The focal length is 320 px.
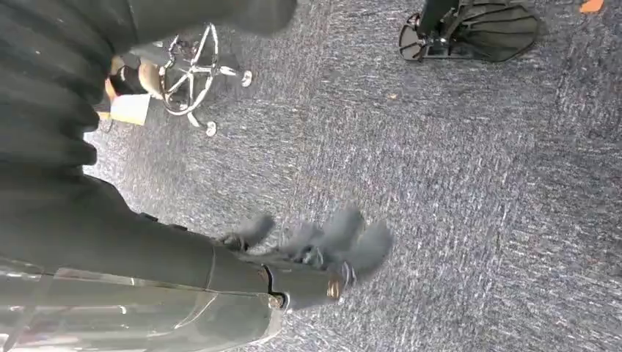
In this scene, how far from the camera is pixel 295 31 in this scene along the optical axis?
825mm

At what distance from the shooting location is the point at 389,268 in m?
0.62
